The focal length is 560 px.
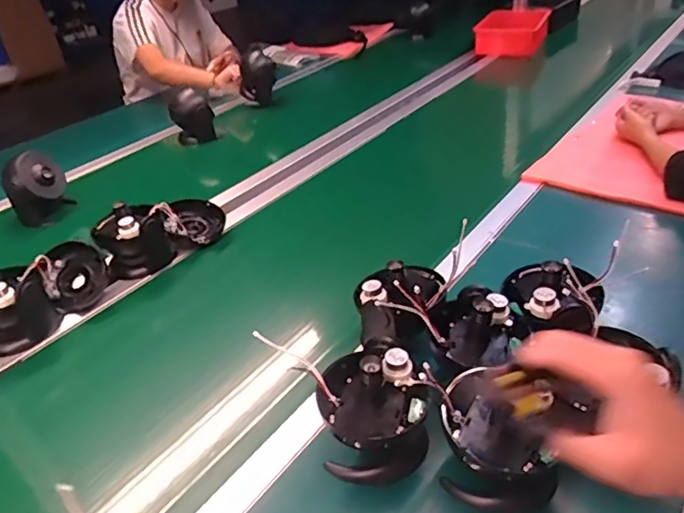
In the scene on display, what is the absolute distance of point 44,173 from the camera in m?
1.11

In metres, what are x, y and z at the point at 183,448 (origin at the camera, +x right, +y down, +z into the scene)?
(-0.179, 0.217, 0.632)

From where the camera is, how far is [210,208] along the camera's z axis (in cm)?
103.7

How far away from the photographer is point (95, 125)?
2154 millimetres

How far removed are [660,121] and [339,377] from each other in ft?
2.45

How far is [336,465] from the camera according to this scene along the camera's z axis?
0.58 m

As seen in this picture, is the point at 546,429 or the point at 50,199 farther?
the point at 50,199

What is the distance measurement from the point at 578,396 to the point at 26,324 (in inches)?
29.96

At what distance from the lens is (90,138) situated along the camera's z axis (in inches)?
86.69

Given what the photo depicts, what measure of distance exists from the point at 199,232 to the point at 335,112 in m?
1.03

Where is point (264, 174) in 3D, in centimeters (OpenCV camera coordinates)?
(-23.6, -24.8, 169.3)

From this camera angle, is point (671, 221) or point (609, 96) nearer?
point (671, 221)

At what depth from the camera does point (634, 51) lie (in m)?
1.38

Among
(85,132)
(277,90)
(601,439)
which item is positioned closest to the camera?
(601,439)

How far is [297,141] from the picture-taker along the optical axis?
1.82m

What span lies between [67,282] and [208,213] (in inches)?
10.44

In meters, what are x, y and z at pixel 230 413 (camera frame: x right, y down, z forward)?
(-0.129, 0.183, 0.647)

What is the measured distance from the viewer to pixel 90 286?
87.7cm

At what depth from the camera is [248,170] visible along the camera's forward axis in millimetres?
1740

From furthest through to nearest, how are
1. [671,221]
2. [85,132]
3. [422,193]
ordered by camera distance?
1. [85,132]
2. [422,193]
3. [671,221]

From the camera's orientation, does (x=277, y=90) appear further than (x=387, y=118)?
Yes

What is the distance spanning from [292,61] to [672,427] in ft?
5.60

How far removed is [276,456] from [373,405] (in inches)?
5.58
